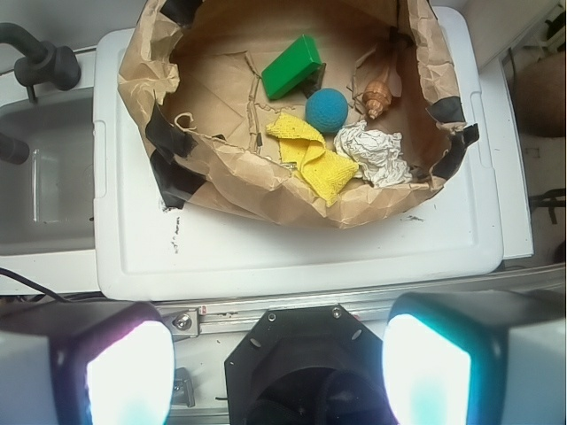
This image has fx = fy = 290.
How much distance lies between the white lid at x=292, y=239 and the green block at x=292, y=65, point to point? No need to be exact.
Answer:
Best guess: 17 centimetres.
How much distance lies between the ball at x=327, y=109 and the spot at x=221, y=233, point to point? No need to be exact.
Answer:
Best guess: 16 centimetres.
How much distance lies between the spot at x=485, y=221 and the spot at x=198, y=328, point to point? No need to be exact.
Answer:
Best guess: 30 centimetres.
